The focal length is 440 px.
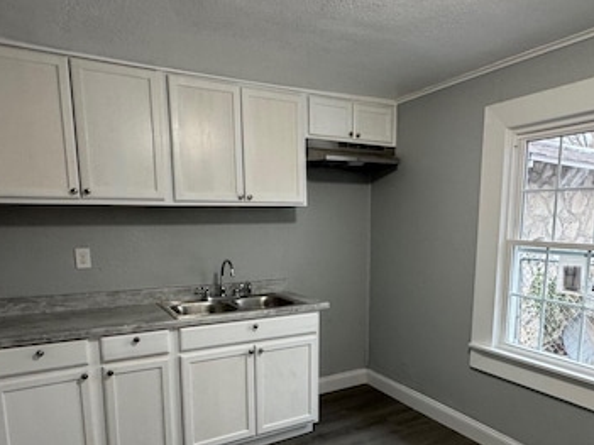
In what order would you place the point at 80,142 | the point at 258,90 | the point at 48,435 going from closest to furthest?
the point at 48,435, the point at 80,142, the point at 258,90

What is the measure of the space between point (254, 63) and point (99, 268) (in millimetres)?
1543

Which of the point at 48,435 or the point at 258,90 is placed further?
the point at 258,90

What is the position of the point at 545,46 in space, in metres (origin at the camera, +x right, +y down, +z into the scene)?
(1.30, -0.89, 2.34)

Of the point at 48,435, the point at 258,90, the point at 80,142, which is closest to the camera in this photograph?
the point at 48,435

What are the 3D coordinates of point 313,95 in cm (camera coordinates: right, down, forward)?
(14, -84, 317)

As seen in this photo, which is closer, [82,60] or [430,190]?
[82,60]

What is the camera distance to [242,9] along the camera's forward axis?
2.05 metres

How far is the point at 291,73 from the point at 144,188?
44.1 inches

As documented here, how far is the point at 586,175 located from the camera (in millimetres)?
2222

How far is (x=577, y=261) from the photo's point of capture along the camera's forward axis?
7.26 ft

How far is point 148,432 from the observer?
7.60 ft

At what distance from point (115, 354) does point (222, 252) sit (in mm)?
1087

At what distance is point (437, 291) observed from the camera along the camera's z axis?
2981 millimetres

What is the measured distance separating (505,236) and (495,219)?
0.12 meters

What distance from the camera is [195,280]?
307cm

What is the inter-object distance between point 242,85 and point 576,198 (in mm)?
2050

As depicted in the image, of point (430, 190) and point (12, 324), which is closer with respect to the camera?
point (12, 324)

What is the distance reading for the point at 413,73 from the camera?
2.84 metres

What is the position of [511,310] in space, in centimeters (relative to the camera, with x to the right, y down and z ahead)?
(133, 55, 255)

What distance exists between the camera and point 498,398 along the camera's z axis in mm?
2490

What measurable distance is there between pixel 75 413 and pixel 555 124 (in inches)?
114

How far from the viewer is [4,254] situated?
2.59 metres
